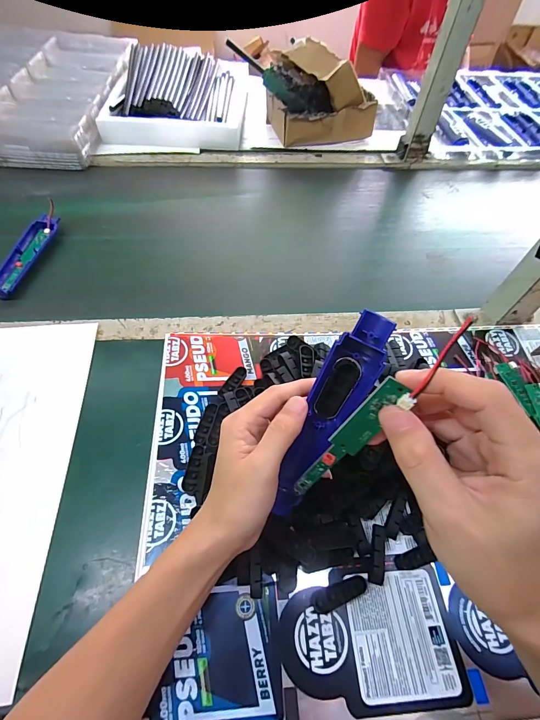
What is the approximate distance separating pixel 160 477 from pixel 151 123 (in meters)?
0.723

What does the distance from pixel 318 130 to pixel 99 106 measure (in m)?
0.460

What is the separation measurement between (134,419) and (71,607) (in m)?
0.174

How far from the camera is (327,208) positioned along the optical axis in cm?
76.6

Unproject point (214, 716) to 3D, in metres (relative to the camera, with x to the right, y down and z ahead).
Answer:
(-0.041, 0.263, 0.252)

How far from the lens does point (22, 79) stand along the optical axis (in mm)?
793

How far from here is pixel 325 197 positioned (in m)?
0.756

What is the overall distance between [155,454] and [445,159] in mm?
815

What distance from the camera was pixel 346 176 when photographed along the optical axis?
74.4cm

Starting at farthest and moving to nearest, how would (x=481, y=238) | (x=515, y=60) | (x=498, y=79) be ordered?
(x=515, y=60), (x=498, y=79), (x=481, y=238)

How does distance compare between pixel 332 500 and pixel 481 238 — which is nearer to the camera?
pixel 332 500

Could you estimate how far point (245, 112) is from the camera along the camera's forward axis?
866 mm

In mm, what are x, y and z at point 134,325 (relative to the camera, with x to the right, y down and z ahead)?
(-184, -47, 464)

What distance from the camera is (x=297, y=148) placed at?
0.737 meters

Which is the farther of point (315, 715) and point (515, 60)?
point (515, 60)

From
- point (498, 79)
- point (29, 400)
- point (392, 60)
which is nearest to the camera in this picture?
point (29, 400)

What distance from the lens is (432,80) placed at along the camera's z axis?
2.027 feet

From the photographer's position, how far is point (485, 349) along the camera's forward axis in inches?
17.57

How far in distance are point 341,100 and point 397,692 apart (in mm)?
907

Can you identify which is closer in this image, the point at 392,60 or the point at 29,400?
the point at 29,400

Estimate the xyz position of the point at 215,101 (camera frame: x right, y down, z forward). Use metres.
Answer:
(-0.127, -0.606, 0.800)

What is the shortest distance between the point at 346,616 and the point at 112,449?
0.907ft

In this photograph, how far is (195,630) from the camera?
0.916 feet
